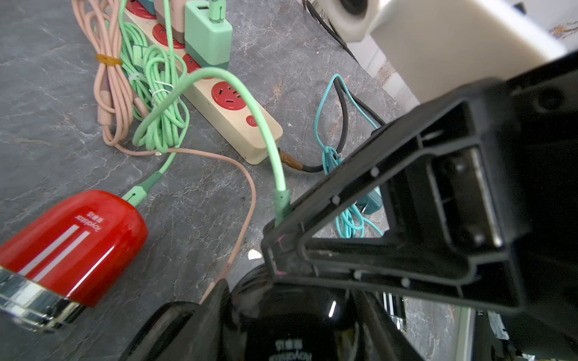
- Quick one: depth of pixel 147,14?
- Somewhere near 21.2 cm.
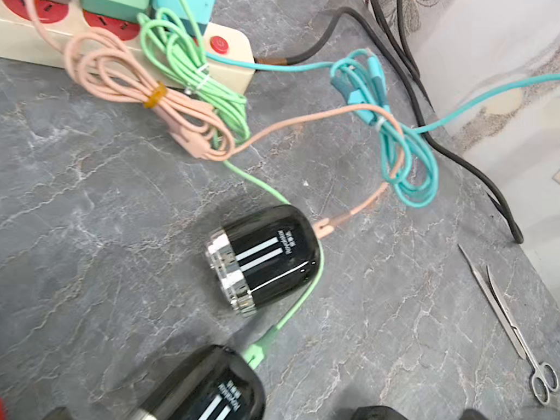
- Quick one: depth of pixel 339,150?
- Somewhere near 36.9 cm.
